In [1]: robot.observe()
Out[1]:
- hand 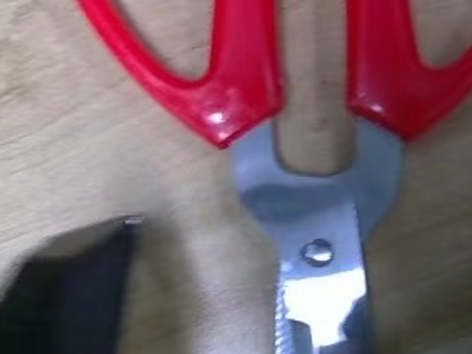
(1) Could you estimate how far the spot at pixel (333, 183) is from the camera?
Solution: about 0.106 meters
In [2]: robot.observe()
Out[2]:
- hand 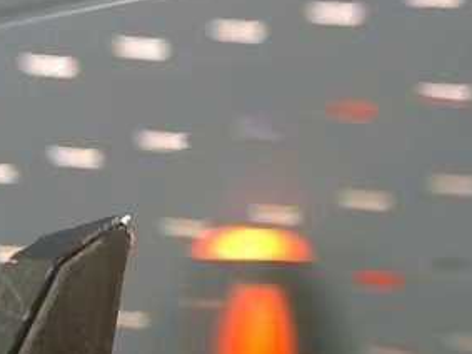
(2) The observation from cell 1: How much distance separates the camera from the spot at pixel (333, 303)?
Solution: about 0.102 meters
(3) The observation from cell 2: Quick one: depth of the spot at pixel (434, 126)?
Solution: about 0.169 meters
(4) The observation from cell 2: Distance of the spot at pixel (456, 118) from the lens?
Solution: about 0.168 meters
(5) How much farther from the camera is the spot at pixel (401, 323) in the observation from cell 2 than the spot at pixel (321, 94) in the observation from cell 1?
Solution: 0.075 meters
